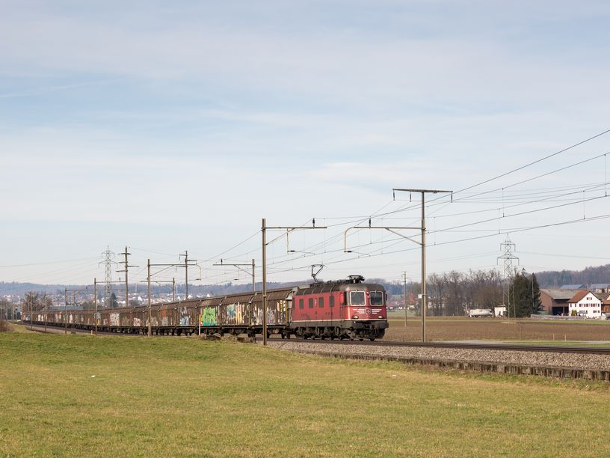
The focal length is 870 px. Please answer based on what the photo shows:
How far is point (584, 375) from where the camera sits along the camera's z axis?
31288mm

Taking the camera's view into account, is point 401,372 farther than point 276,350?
No

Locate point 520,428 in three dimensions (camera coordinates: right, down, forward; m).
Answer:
(5.01, 4.63, 20.11)

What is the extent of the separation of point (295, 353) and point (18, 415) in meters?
30.2

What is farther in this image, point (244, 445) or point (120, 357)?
point (120, 357)

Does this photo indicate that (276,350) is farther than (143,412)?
Yes

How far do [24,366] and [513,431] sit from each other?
86.1 feet

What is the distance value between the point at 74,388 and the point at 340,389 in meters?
8.92

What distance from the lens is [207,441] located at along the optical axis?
1773 centimetres

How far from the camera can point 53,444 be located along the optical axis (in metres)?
17.1

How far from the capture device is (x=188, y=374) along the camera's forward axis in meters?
36.7

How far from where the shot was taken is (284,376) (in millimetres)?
36523

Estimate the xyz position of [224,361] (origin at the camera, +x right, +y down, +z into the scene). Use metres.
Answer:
(-4.21, 6.92, 45.47)

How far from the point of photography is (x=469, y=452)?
16.7 m

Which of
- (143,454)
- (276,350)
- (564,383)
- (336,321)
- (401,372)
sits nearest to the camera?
(143,454)

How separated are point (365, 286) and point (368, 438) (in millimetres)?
41283

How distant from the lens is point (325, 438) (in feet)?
60.1

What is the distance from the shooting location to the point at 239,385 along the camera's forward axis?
3124 centimetres

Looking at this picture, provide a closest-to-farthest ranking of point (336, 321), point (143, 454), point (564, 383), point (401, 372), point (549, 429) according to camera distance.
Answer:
point (143, 454) → point (549, 429) → point (564, 383) → point (401, 372) → point (336, 321)

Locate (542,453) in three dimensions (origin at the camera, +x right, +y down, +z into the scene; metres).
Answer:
(4.55, 4.29, 16.58)

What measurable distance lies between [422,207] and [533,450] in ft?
145

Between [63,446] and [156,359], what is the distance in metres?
28.3

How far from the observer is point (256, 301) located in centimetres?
7254
